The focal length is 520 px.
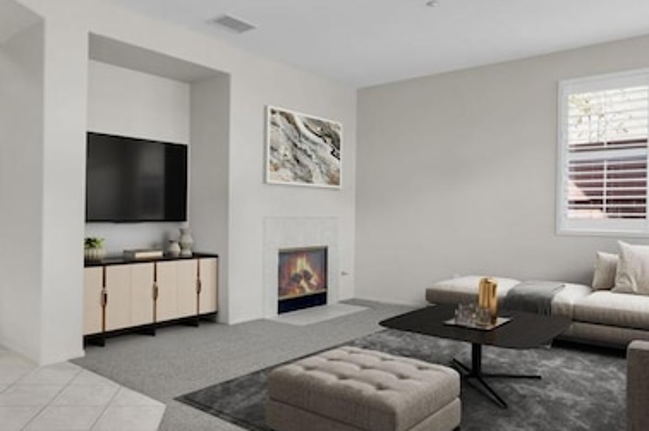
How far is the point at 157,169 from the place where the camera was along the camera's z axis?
496cm

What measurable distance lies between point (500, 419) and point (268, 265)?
10.2 ft

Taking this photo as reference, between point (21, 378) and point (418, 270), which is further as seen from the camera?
point (418, 270)

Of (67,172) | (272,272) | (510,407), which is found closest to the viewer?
(510,407)

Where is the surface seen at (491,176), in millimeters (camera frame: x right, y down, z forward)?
(1813, -431, 5994)

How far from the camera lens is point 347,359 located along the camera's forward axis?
255 cm

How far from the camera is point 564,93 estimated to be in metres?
5.61

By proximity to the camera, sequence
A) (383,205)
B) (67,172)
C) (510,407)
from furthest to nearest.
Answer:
(383,205) > (67,172) > (510,407)

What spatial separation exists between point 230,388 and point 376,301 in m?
3.77

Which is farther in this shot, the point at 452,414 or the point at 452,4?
the point at 452,4

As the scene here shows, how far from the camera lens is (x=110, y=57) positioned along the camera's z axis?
4.44 meters

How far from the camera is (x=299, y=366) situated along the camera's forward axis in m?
2.41

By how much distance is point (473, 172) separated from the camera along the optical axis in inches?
240

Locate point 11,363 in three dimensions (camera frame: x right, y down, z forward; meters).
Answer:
(-2.29, 1.08, 3.50)

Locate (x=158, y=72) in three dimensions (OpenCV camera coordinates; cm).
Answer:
(-166, -141, 498)

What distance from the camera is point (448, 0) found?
167 inches

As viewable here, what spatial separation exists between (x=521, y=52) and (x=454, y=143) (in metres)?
1.16

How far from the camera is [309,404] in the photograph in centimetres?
220

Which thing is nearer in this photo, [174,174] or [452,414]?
[452,414]

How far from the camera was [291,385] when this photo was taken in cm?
227

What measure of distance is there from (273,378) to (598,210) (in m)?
4.34

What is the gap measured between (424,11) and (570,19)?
4.28 ft

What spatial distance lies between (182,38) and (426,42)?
235cm
